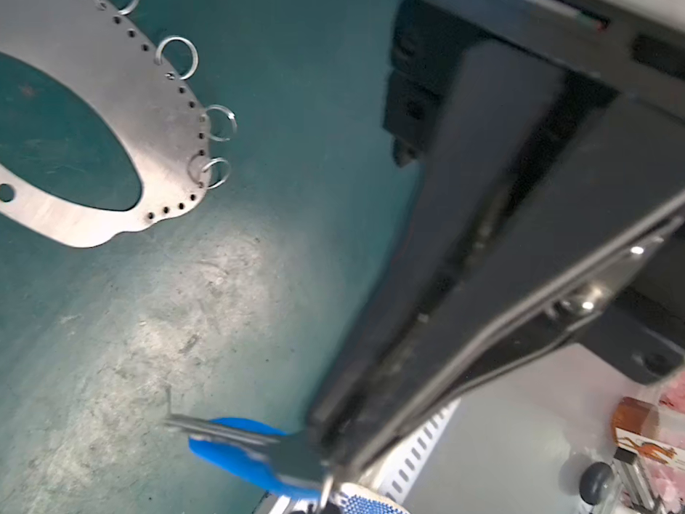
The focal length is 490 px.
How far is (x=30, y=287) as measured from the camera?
25.0cm

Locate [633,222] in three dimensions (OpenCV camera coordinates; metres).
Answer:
(0.053, -0.006, 0.093)

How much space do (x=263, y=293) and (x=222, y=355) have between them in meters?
0.048

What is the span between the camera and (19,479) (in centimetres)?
25.6

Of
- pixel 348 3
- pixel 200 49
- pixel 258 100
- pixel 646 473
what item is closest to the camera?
pixel 200 49

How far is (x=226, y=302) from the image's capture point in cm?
32.5

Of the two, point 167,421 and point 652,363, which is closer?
point 652,363

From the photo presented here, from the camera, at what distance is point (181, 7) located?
0.937ft

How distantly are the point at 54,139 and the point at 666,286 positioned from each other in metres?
0.271

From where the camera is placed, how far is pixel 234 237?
1.063ft

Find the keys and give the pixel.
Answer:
(249, 442)

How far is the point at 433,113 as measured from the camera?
0.445 ft

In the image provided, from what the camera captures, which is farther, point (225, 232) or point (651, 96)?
point (225, 232)

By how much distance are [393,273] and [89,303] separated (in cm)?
23.0

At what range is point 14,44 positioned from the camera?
0.234 m

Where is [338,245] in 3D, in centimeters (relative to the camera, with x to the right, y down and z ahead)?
(-0.5, -0.7, 38.2)

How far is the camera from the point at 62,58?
0.811ft
